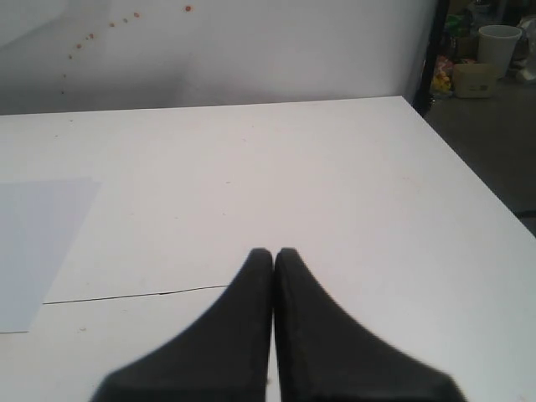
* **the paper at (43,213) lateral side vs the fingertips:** left
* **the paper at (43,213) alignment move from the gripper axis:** left by 23.6 centimeters; down by 11.0 centimeters
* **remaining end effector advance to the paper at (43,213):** 30.5 centimeters
